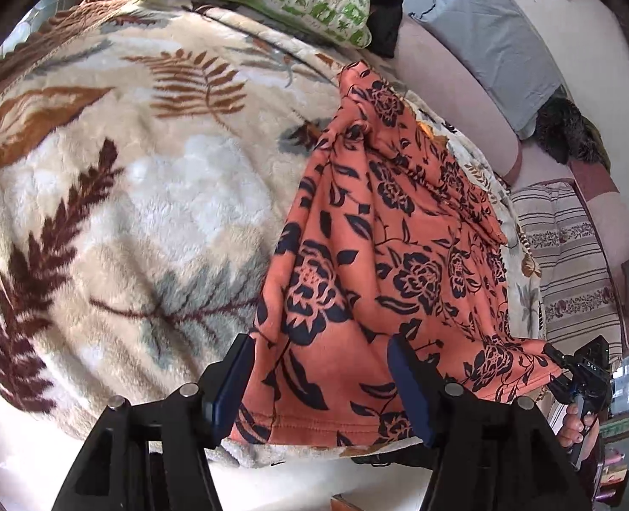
Q1. Figure out whether the point at (467, 381) or the point at (190, 137) is nearer the camera.
A1. The point at (190, 137).

Q2. What depth does the camera see the point at (224, 164) at? Roughly is fine. Say it as you would aloud.
A2. Eighteen centimetres.

Q3. For this image, determine the depth of the point at (232, 72). Roughly is fine. Say it as you would aloud.
A3. Twenty-three centimetres.

Q4. How far from the point at (224, 164) is the point at (529, 166)? Roughly is fine. Say it as you would aloud.
A4. One hundred sixteen centimetres.

Q5. Measure the point at (232, 72) to the point at (505, 264), straight line. Roughly is fine. Say it as you would aloud.
A5. Sixty-six centimetres.

Q6. Give me the range from the camera to the point at (283, 256). Roughly is fine. Say it as you would aloud.
A6. Seventeen centimetres.

Q7. Report the depth value at the point at (505, 264). Roughly is fine. Say it as you would aloud.
A7. Fifty-one centimetres.

Q8. What depth would a depth sensor at the camera report for the point at (529, 166)? Roughly is fine. Say it as you would aloud.
A8. Seventy-six centimetres.

